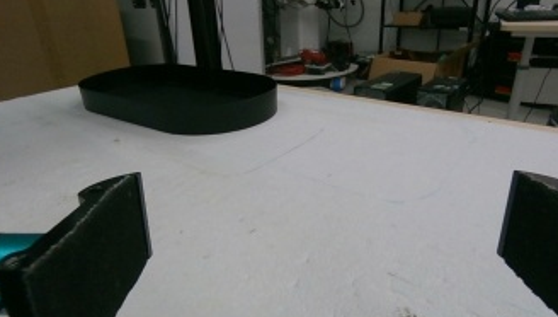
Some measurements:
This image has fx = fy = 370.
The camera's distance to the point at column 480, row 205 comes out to 9.4 in.
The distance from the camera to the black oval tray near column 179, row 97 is 20.2 in.
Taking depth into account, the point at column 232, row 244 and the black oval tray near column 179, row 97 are 13.6 in apart.
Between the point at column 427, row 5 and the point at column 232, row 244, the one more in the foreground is the point at column 232, row 244.
